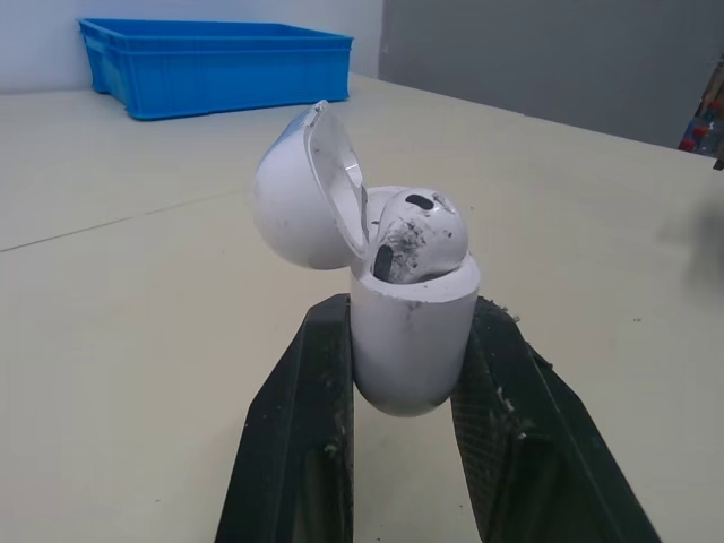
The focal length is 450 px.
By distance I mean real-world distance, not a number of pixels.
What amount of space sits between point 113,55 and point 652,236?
0.516 metres

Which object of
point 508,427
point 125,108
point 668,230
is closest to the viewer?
point 508,427

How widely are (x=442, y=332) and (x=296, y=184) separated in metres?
0.030

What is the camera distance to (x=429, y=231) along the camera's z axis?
2.53 inches

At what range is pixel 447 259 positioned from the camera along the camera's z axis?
6.5 centimetres

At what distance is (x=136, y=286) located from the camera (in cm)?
21.8

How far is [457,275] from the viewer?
0.066 meters

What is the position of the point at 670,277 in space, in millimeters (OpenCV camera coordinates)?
(184, 3, 263)

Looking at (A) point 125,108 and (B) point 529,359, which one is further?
(A) point 125,108

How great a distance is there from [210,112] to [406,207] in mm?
500

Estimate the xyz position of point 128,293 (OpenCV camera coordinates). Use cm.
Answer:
(-11.3, 1.0, 21.2)

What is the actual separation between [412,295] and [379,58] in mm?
932

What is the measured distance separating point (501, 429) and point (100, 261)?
238 millimetres

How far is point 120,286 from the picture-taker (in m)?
0.217

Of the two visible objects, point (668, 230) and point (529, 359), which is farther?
point (668, 230)

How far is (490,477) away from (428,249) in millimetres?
35

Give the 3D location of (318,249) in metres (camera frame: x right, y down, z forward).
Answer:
(-0.007, -0.003, 0.066)

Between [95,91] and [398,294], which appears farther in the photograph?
[95,91]

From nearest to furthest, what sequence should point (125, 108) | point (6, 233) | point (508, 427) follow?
1. point (508, 427)
2. point (6, 233)
3. point (125, 108)

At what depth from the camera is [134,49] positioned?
16.51 inches

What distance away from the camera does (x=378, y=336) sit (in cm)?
6.8

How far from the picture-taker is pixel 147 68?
43.5 cm

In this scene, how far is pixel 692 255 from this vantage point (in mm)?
290
